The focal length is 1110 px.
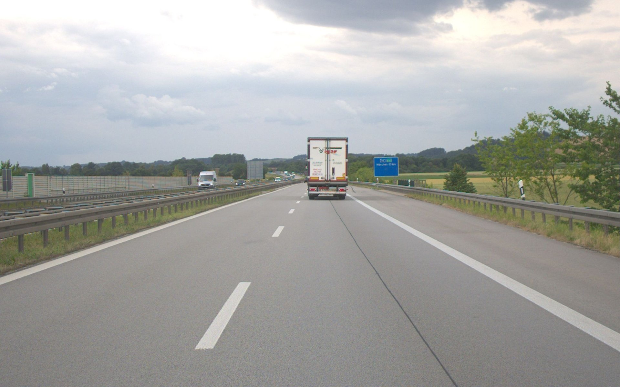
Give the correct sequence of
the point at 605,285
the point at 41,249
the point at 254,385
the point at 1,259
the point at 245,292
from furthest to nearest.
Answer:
the point at 41,249 > the point at 1,259 > the point at 605,285 > the point at 245,292 > the point at 254,385

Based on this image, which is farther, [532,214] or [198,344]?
[532,214]

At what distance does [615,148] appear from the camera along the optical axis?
39046mm

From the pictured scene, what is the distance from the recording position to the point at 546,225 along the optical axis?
30359 millimetres

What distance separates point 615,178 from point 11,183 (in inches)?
1961

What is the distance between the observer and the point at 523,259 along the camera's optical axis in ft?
65.6

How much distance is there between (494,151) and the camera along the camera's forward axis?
73.4m

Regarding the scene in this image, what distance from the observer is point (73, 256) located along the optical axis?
66.6ft

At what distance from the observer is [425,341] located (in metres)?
10.1

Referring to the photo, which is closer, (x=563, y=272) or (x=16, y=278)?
(x=16, y=278)

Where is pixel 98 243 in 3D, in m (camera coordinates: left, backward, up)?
(4.54, -24.02, -1.17)

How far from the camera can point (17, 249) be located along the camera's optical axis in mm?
22107

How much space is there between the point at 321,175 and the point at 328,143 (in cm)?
206

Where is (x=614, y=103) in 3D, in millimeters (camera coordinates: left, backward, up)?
(-10986, -39598, 3066)

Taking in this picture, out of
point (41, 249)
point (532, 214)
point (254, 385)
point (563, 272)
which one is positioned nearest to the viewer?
point (254, 385)

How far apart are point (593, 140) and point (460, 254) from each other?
18061 mm

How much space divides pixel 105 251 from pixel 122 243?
2103mm

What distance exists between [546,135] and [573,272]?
129 ft

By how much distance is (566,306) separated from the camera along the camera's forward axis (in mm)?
12951

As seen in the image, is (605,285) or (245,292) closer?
(245,292)

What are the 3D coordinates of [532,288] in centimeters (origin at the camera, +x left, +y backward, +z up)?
(-305, -1498, -133)

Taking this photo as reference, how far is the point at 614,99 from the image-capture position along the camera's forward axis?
130 feet

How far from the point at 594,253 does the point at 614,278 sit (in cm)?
538
